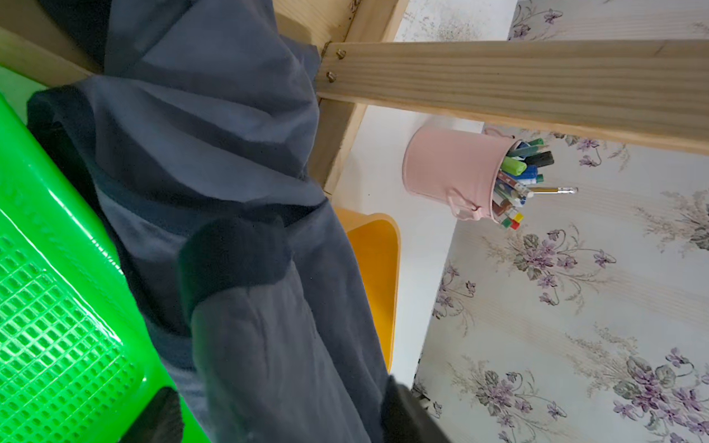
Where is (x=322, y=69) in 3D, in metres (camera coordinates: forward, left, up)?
(0.347, 0.032, 0.135)

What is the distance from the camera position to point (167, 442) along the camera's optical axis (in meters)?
0.08

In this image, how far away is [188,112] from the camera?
17.6 cm

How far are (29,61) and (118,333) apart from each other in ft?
0.65

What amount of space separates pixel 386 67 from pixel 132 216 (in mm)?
224

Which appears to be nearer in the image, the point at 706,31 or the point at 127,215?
the point at 127,215

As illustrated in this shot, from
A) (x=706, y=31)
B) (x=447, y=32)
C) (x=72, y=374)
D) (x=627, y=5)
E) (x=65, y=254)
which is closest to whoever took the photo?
(x=65, y=254)

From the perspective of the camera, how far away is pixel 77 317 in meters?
0.25

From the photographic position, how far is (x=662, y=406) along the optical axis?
606 mm

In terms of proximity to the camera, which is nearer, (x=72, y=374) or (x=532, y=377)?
(x=72, y=374)

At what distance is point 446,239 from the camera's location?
2.158 feet

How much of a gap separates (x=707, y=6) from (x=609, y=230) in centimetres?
29.6

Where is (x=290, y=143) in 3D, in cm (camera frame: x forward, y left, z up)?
(21.0, 3.8, 4.2)

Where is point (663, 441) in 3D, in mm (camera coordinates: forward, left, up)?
(605, -396, -268)

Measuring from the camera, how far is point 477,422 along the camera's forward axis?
749 mm

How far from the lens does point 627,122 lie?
0.691ft

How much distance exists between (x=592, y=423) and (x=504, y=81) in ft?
1.94

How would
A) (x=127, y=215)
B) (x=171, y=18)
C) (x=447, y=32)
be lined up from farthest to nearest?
(x=447, y=32) → (x=171, y=18) → (x=127, y=215)

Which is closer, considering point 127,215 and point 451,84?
point 127,215

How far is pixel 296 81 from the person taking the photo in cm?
22.0

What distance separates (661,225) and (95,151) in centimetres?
69.4

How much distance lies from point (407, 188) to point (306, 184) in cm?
34.2

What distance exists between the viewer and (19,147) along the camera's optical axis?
0.13 metres
